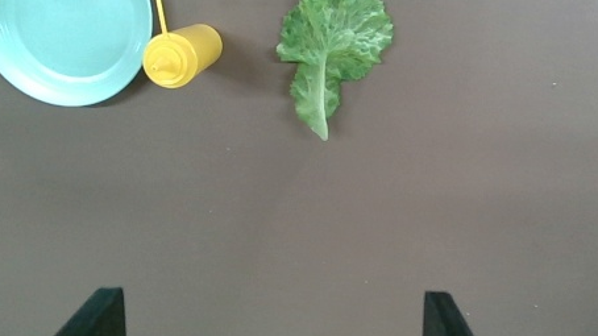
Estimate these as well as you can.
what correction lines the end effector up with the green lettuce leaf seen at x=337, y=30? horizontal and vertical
Slide 1.6 inches to the right and 4.3 inches up.
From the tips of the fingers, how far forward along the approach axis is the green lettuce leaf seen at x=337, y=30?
15.8 inches ahead.
